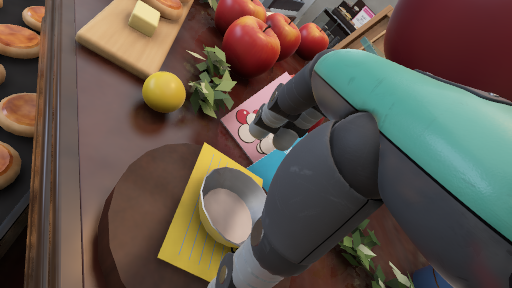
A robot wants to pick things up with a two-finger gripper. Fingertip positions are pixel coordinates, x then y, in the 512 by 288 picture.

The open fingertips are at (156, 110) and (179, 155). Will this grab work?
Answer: No

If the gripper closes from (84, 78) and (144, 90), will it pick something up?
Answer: No

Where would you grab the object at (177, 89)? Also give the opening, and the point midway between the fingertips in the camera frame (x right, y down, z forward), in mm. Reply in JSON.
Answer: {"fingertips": [[129, 108], [191, 110]], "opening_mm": 74, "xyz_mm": [-97, -36, 302]}

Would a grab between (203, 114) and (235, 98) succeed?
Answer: No

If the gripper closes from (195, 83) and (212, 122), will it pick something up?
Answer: Yes

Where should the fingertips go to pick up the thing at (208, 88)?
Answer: [[191, 80], [223, 123]]

